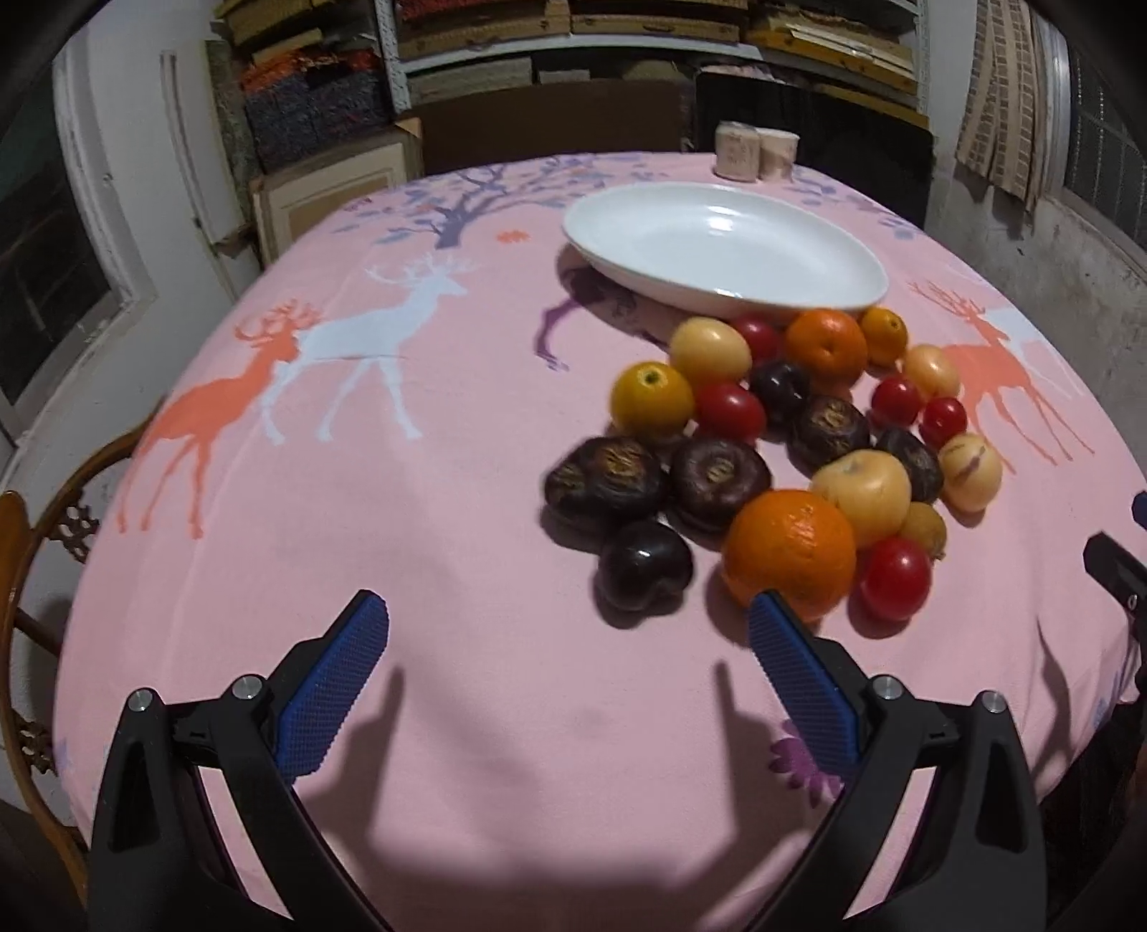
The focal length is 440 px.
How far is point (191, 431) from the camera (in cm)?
21.7
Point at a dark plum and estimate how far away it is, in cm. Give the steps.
Pixel: (645, 563)
Endpoints: (600, 579), (691, 551)
Span in the image = √((691 − 600)² + (579 − 551)²) = 95 px
Physical span ≈ 3.1 cm
Depth = focal length × physical span ÷ span in the image = 440 × 3.1 ÷ 95 = 14.4 cm
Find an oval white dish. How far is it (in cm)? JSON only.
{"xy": [725, 247], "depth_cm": 32.0}
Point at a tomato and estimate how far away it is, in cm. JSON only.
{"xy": [895, 577], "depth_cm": 11.6}
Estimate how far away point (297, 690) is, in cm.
6.5
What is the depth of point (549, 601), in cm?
15.0
